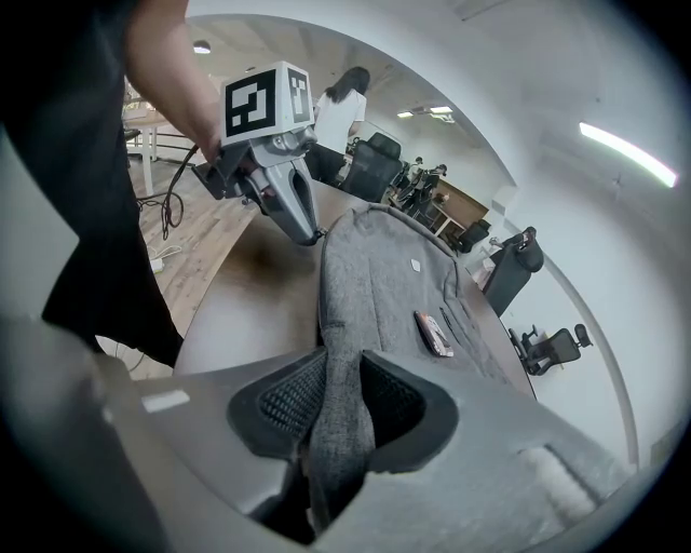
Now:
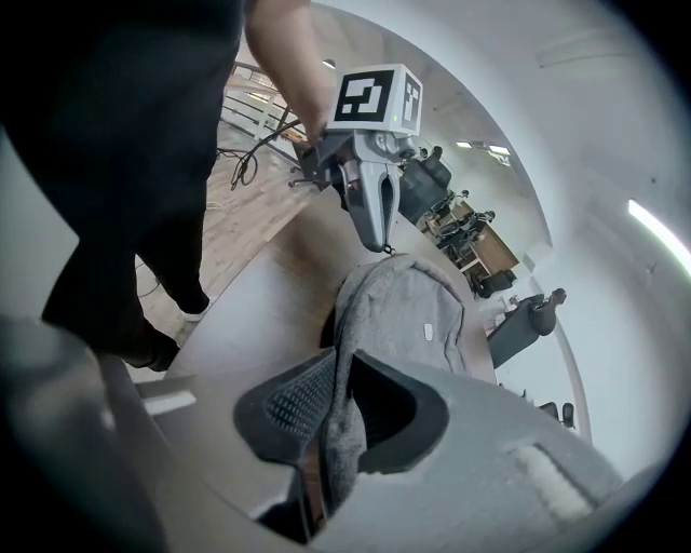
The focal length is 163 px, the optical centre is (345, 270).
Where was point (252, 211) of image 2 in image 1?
[212, 242]
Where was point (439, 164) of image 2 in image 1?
[387, 140]
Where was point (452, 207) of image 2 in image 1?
[411, 177]
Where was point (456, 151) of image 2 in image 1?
[399, 123]
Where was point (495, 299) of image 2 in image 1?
[476, 251]
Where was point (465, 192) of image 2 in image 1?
[419, 159]
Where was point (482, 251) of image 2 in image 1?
[450, 209]
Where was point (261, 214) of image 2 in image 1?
[223, 242]
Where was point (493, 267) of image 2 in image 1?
[466, 221]
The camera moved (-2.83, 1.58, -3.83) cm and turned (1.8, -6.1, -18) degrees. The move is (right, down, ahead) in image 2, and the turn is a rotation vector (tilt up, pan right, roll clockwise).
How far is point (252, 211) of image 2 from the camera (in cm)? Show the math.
Same point in image 1: (212, 242)
Lens distortion: too large to triangulate
Estimated depth ≈ 118.2 cm
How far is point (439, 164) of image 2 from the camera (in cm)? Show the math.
Same point in image 1: (387, 140)
Lens distortion: too large to triangulate
Estimated depth ≈ 123.3 cm
